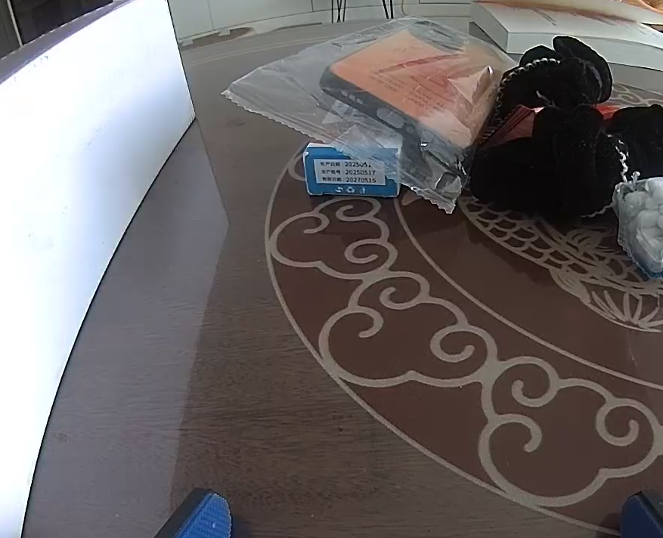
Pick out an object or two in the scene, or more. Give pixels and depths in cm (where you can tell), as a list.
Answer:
- clear bag (412,91)
- dark glass-topped table (435,382)
- white flat box (586,27): 34.7 cm
- tall white board (4,201)
- small blue box (351,174): 19.9 cm

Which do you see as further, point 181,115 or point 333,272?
point 181,115

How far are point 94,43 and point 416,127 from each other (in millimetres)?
158

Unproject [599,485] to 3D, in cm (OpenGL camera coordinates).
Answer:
(7.1, -5.6, -9.9)

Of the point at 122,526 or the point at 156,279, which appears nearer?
the point at 122,526

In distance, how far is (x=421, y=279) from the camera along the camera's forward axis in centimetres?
16.5

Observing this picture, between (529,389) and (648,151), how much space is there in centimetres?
11.8

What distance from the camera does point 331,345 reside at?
0.149 meters

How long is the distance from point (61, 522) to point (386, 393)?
4.58 inches

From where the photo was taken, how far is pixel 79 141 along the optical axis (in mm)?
180

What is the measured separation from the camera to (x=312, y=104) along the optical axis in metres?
0.179

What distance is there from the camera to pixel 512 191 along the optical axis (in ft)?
0.581

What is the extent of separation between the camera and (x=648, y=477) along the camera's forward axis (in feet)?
0.318

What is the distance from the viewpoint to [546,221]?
180mm

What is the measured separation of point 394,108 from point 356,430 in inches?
5.07

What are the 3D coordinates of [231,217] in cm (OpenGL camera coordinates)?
(-4.6, 2.5, -21.3)

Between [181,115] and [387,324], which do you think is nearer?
[387,324]

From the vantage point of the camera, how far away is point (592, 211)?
164mm
